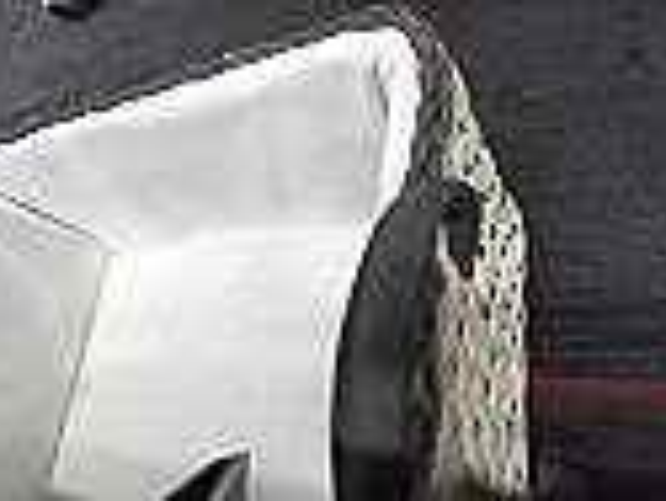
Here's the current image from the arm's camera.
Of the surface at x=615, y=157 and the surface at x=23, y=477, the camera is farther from the surface at x=23, y=477.
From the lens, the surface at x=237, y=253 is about 37.8 cm away.
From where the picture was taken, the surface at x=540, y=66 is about 33.0 cm away.
